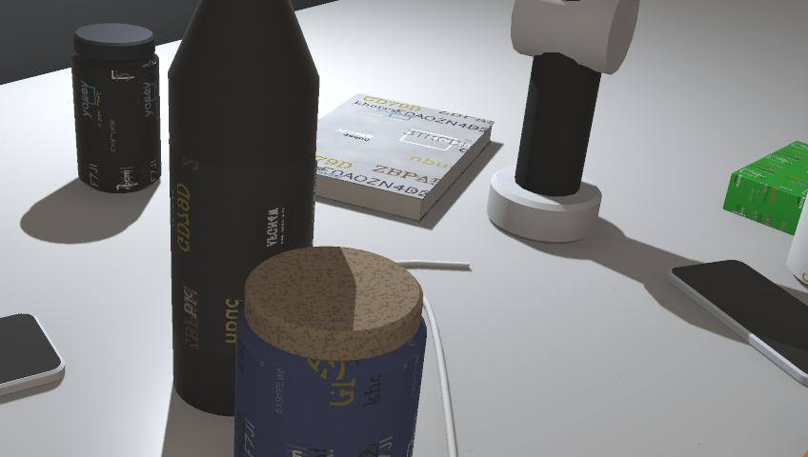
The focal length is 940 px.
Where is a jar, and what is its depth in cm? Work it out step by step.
Location: (116, 107)
Edges: (113, 23), (119, 192)
Span in pixels = sqrt((119 - 113)^2 + (192 - 23)^2) = 169 px
True span: about 13.5 cm
Depth = focal length * true span / span in pixels = 940 * 13.5 / 169 = 75.1 cm
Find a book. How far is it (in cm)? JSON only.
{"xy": [394, 154], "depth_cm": 84.6}
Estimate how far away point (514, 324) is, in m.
0.64
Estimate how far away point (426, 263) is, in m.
0.70
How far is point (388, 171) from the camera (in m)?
0.81
